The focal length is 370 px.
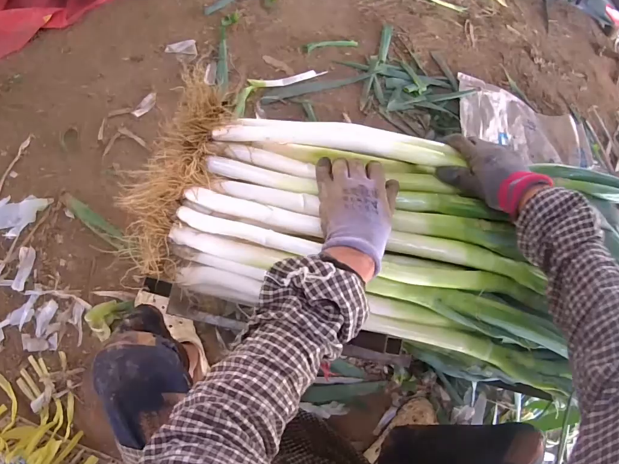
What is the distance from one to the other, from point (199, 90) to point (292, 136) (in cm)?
14.3

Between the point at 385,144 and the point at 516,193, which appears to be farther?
the point at 385,144

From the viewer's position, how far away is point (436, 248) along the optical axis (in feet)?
1.44

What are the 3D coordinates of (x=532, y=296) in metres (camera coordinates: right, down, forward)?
(0.296, 0.074, 0.417)

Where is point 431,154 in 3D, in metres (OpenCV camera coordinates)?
(0.163, -0.104, 0.467)

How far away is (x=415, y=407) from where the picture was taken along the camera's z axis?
2.598 feet

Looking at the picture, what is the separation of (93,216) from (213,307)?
0.41 meters

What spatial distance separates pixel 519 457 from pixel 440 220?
1.263 ft

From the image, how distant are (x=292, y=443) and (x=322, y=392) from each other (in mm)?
208

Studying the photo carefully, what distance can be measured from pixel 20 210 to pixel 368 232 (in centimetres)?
81.3

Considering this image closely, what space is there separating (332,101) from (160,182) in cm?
68.7

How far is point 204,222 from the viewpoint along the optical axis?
440 millimetres

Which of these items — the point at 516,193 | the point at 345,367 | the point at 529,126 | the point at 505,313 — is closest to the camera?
the point at 516,193

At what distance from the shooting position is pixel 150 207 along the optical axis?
0.42 m

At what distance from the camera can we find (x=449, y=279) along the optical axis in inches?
16.97

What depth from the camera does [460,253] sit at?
43.5 centimetres

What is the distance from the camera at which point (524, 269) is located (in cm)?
42.4

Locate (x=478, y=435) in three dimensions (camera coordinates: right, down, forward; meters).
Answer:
(0.306, 0.333, 0.519)

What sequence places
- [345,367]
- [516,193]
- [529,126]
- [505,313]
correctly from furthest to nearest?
[529,126]
[345,367]
[505,313]
[516,193]

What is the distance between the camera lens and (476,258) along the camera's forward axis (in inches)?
17.00

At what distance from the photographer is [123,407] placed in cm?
29.0
